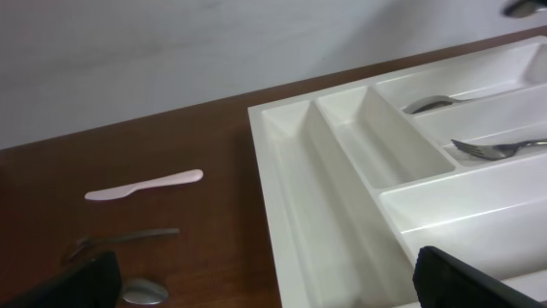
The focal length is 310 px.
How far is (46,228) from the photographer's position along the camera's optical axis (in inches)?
15.39

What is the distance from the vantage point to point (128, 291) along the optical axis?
0.922ft

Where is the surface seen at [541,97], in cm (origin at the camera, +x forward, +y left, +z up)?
(35.4, -30.4, 6.4)

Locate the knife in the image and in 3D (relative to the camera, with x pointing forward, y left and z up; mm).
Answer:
(144, 185), at (423, 175, -43)

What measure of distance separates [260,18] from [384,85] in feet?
0.820

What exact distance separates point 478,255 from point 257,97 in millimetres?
423

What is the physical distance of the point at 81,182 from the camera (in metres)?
0.463

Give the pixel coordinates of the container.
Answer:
(288,192)

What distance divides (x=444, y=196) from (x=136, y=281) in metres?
0.290

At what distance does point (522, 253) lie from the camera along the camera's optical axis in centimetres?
24.9

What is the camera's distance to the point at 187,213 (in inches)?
14.30

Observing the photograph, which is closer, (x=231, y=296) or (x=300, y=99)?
(x=231, y=296)

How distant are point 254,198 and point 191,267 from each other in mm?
102

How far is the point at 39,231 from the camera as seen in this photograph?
1.281 feet

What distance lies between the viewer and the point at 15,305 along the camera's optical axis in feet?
0.199

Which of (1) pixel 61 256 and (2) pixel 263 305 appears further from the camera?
(1) pixel 61 256

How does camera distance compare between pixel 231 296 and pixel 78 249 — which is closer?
pixel 231 296

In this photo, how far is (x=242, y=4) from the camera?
527mm

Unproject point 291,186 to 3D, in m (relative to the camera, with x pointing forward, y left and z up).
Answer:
(0.370, -0.021, -0.038)

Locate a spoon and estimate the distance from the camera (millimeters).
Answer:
(144, 291), 279 millimeters
